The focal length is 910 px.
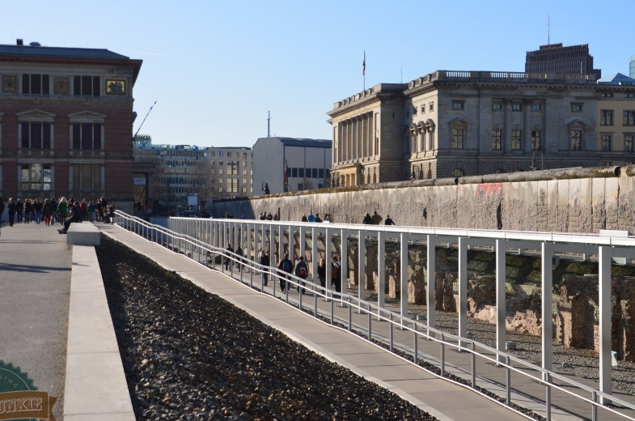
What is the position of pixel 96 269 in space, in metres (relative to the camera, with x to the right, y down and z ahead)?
(-4.59, 1.22, 19.10)

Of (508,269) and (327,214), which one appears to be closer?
(508,269)

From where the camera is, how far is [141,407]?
941cm

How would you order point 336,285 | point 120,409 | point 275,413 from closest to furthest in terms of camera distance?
1. point 120,409
2. point 275,413
3. point 336,285

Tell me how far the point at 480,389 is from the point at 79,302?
6.56m

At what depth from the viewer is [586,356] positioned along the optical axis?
2562 cm

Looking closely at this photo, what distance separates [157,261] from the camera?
3315 centimetres

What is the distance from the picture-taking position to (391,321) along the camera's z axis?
18034 millimetres

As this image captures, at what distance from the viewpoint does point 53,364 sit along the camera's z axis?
10.1 meters

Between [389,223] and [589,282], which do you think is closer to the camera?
[589,282]

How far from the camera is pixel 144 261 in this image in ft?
103

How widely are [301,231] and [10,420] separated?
2283 centimetres

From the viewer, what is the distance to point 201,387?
10732mm

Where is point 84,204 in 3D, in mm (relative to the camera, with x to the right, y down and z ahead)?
(-15203, -402, 59887)

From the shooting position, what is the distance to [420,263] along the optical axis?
39.2 m

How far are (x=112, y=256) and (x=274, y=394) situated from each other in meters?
18.8

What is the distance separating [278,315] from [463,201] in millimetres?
23631

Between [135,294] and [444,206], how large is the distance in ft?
95.2

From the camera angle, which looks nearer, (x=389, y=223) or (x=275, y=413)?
(x=275, y=413)

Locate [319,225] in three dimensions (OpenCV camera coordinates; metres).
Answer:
(0.05, 0.46, 28.38)

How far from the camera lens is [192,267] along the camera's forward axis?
3391 centimetres

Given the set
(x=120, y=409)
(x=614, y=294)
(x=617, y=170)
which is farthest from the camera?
(x=617, y=170)

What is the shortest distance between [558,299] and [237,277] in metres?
11.5
